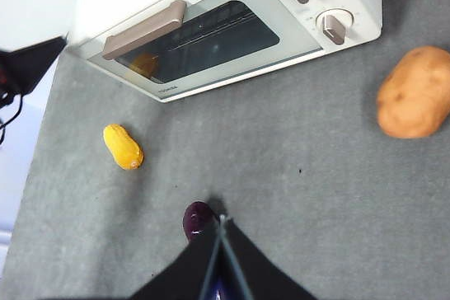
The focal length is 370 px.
<question>How far should the end effector advance along its axis to be level with the round orange-brown matte potato at (418, 94) in mm? No need to be exact.</question>
<answer>217 millimetres.</answer>
<question>Check: the round orange-brown matte potato at (418, 94) lies to the left of the end effector? Return a boolean.</question>
<answer>False</answer>
